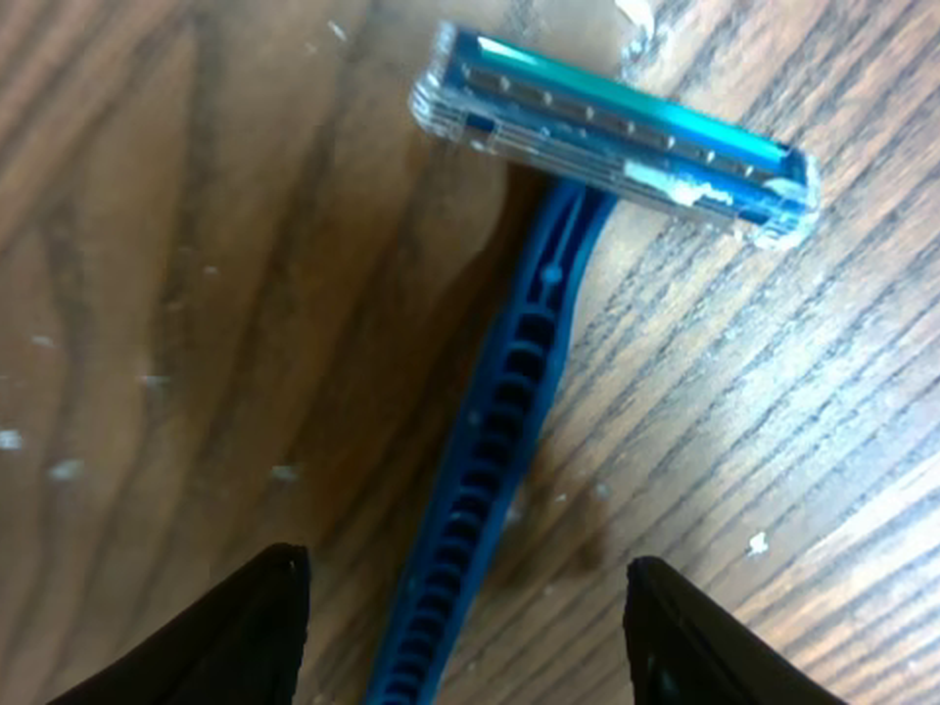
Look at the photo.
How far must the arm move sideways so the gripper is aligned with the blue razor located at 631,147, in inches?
Roughly 0.8 in right for the blue razor located at 631,147.

